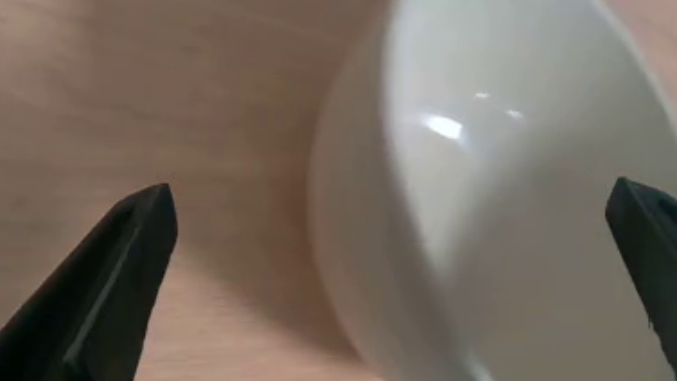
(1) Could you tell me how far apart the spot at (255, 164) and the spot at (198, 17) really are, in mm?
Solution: 46mm
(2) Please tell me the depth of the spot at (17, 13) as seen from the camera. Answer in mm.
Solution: 139mm
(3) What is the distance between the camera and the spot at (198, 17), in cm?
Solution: 17.1cm
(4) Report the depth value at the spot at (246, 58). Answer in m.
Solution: 0.176m
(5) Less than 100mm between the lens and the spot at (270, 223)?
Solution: no
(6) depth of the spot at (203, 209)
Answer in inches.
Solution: 5.8in
